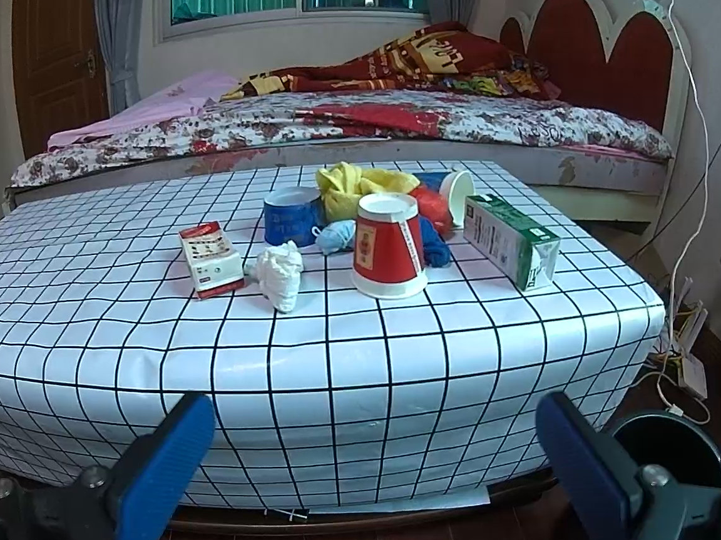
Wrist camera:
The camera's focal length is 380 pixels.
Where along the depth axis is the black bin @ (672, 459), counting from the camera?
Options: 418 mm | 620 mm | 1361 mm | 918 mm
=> 418 mm
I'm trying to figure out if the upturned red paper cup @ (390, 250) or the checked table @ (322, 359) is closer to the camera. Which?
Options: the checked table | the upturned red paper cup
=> the checked table
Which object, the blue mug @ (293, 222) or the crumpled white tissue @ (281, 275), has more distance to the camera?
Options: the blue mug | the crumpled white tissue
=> the blue mug
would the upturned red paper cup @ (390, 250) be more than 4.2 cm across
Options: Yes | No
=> Yes
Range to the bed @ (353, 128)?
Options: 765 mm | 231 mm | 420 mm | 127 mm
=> 765 mm
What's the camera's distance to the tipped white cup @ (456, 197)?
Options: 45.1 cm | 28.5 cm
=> 45.1 cm
